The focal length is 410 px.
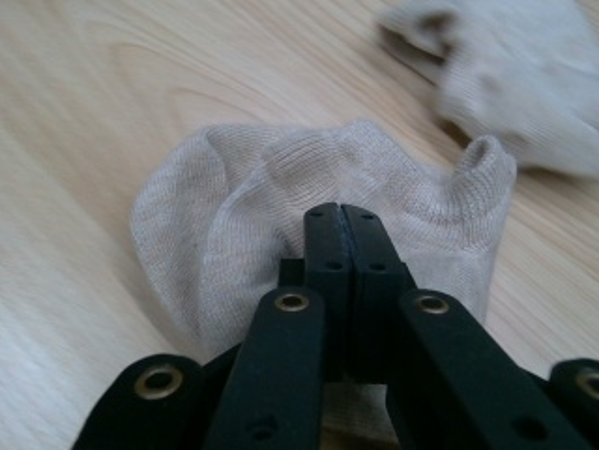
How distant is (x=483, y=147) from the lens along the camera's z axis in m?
0.118

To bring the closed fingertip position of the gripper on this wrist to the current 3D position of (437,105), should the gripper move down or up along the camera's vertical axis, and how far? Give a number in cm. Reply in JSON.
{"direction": "up", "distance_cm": 4.6}

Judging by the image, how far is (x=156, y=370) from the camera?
6.0 cm

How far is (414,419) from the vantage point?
0.221 ft

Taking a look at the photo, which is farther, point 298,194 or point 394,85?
point 394,85

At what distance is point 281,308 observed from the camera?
0.229 ft

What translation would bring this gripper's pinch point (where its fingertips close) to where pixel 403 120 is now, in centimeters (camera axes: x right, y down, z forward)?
(2.6, -4.3, 3.0)

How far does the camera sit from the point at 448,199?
110mm

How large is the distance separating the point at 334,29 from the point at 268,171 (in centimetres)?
8.6

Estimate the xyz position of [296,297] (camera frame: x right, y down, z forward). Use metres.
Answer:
(0.000, 0.013, 0.073)

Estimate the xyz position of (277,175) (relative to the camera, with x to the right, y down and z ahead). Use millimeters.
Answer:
(-6, -13, 107)

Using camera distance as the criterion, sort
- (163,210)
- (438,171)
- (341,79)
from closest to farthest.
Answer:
(163,210) < (438,171) < (341,79)

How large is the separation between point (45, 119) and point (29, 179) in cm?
2.2

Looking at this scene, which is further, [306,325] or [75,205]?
[75,205]

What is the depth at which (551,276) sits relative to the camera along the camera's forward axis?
0.121 m

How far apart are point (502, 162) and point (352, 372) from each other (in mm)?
71

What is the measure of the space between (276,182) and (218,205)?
0.63 inches

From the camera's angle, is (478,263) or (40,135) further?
(40,135)

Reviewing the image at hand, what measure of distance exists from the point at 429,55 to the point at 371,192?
7.6 cm

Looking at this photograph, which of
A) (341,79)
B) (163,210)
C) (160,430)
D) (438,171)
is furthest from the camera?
(341,79)

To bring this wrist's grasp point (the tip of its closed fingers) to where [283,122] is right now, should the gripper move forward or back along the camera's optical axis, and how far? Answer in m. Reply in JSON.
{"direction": "forward", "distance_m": 0.023}

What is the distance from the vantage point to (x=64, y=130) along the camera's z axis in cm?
12.4

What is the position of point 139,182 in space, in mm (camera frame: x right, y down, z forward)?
(-44, -12, 112)

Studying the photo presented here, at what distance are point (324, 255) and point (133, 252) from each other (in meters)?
0.050

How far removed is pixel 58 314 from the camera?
99mm

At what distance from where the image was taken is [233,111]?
135 millimetres

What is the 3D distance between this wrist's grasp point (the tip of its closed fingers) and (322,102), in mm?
58
